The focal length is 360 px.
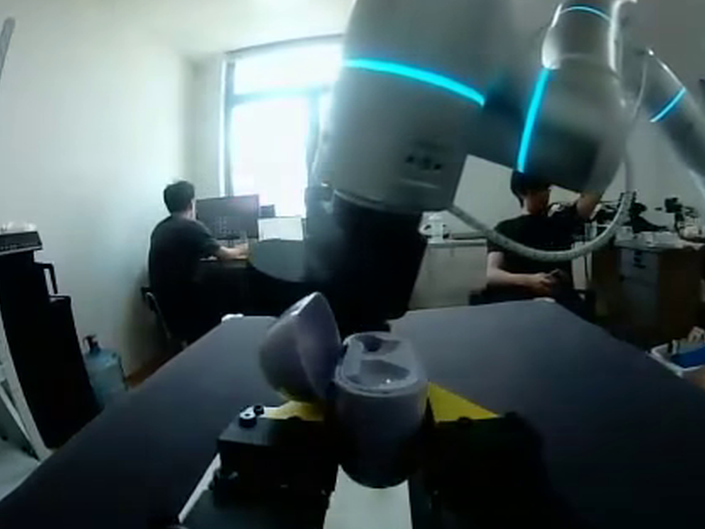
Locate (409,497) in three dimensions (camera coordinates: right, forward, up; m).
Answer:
(0.037, 0.207, -0.163)

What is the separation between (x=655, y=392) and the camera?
10.03 inches

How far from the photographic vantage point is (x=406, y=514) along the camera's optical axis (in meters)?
0.189

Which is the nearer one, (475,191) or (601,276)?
(601,276)

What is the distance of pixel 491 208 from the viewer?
8.196ft

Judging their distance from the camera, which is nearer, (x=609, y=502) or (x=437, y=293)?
(x=609, y=502)

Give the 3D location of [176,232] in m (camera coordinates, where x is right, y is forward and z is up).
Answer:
(-1.020, 1.879, 0.176)

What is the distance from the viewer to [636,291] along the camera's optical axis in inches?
54.89

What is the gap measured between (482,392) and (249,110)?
306.0 centimetres

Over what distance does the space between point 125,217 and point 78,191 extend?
1.555 feet

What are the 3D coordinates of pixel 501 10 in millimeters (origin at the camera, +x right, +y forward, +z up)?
(84, 155, 148)

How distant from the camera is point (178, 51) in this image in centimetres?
242.3

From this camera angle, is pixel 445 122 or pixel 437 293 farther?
pixel 437 293

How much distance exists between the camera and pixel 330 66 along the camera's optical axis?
8.691 ft

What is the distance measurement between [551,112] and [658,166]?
3.236 metres

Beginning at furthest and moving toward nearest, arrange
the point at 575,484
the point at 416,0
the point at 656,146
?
the point at 656,146 → the point at 575,484 → the point at 416,0

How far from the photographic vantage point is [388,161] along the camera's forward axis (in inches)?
7.33

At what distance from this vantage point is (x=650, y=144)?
2.145m

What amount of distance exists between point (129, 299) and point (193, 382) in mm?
2120

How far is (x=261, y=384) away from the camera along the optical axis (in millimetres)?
412

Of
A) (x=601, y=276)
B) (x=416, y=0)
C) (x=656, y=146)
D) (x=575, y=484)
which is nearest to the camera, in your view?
(x=416, y=0)

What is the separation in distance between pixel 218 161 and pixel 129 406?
2.867 m

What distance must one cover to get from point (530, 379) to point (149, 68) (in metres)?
2.980
